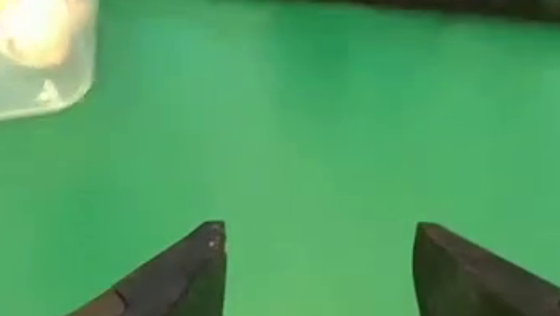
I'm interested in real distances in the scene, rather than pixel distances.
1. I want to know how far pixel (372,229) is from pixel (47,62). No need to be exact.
21 cm
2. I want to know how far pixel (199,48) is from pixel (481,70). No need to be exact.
18 cm
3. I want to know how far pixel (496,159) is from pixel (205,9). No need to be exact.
22 cm
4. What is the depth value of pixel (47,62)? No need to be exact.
31 cm or so.
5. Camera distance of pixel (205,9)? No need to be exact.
Its depth is about 37 cm.
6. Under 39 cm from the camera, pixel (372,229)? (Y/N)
Y
